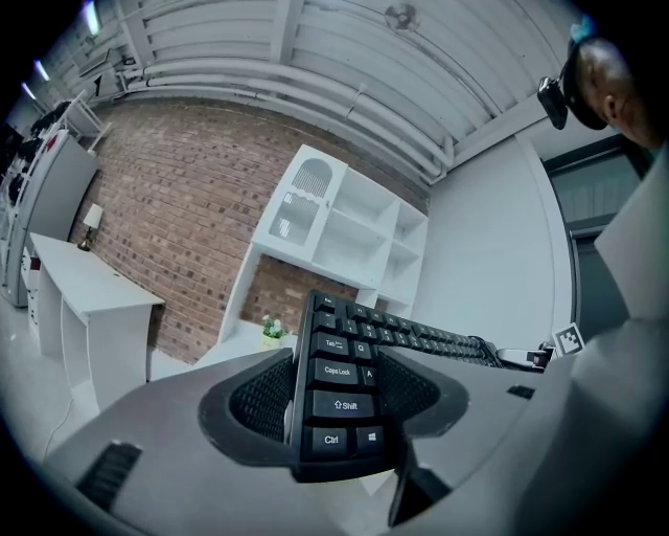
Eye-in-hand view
**how far away is the spot at 460,190 from the spot at 361,314
Use centimeters. Answer in JSON.**
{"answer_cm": 173}

**how far away is the spot at 283,381 from the spot at 209,361
Use centimeters. Answer in JSON.**
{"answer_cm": 62}

**how far away is the spot at 408,260 from the spot at 342,168
Use centimeters. Answer in JSON.**
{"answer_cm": 77}

